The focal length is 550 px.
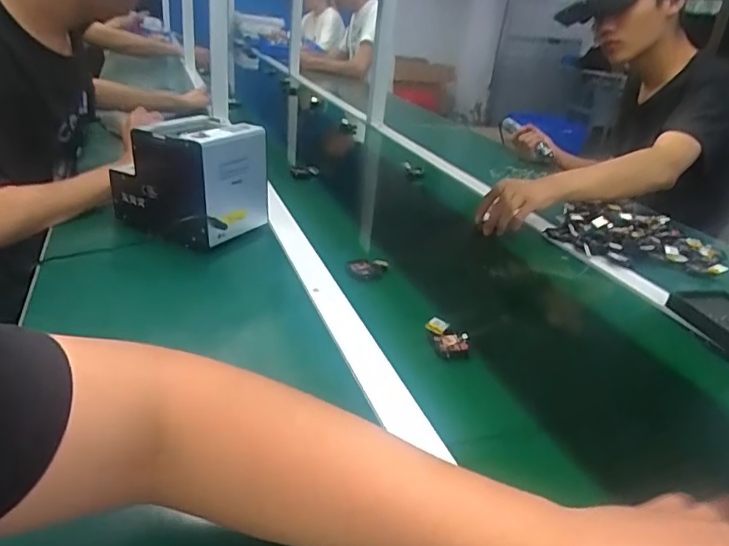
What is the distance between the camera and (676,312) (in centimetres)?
69.5

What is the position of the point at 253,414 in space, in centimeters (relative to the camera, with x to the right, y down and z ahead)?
(-6.1, 7.8, 30.2)

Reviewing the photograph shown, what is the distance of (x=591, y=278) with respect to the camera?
1193 mm

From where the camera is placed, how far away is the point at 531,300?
128.5 cm

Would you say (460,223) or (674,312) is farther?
(460,223)

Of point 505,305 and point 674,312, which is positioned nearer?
point 674,312

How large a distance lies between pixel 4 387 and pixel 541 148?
124.2 cm

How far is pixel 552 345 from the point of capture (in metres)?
1.275

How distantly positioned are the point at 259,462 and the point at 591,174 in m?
0.759

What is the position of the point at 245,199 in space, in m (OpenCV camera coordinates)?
(-0.173, -0.106, 0.795)

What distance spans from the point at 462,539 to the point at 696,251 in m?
0.756

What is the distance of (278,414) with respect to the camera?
1.004 ft

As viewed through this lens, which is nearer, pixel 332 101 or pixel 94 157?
pixel 94 157

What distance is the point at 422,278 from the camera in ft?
4.484

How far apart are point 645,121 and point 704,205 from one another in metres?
0.235

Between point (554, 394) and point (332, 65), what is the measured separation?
175.9 cm

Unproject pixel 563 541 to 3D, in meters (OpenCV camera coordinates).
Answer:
(0.103, 0.138, 0.283)

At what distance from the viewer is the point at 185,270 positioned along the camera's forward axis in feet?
2.232

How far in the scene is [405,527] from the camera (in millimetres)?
288

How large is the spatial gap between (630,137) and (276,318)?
1060 millimetres

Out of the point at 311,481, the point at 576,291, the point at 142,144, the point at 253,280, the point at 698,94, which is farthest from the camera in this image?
the point at 576,291

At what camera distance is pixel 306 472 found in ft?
0.977

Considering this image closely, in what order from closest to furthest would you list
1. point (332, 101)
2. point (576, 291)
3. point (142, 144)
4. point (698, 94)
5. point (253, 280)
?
point (253, 280) → point (142, 144) → point (698, 94) → point (576, 291) → point (332, 101)
